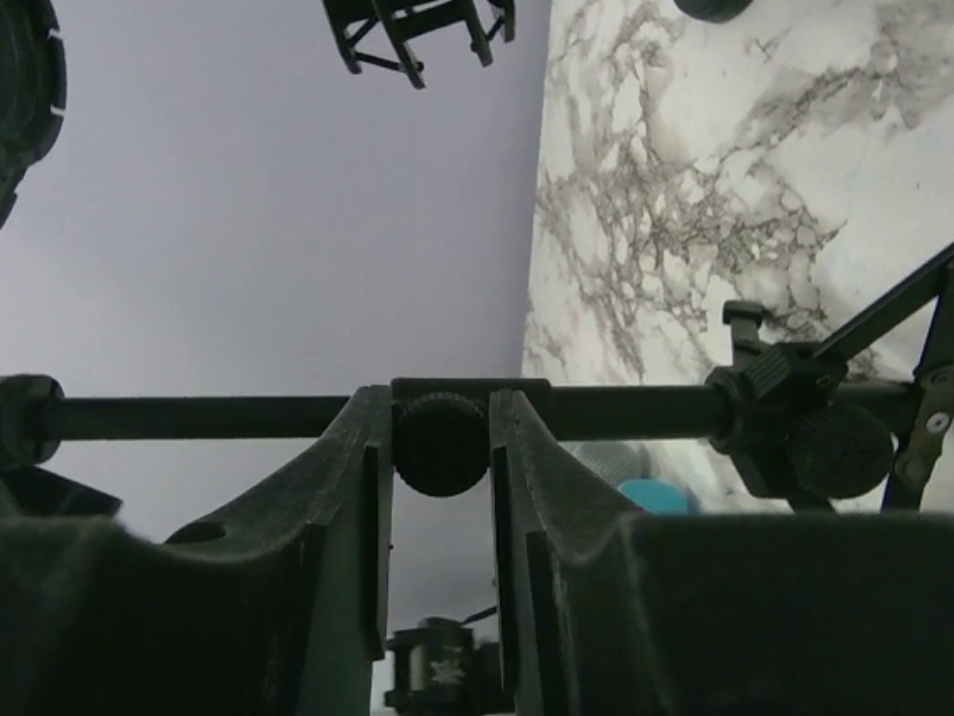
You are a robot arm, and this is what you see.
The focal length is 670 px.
The round knurled knob @ column 840, row 446 is how far from the camera? Round it.
0.16 m
